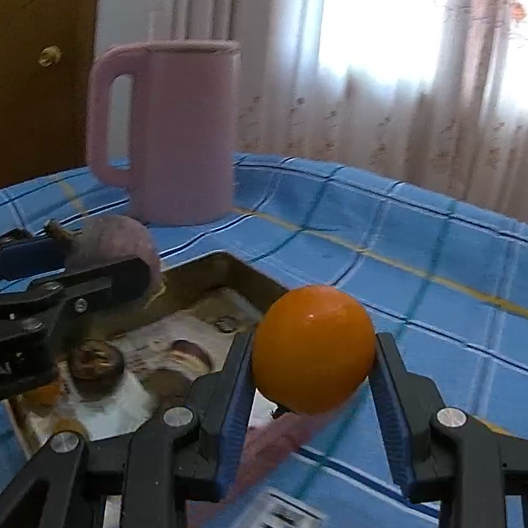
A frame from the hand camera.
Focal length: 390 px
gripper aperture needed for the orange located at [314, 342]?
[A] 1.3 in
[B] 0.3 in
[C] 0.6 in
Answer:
[A]
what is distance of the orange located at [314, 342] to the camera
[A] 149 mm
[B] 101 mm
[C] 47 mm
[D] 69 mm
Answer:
[B]
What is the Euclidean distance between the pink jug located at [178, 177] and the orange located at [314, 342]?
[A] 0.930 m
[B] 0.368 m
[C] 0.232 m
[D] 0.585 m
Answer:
[B]
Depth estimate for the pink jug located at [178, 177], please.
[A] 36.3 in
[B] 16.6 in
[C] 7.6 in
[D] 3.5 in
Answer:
[B]
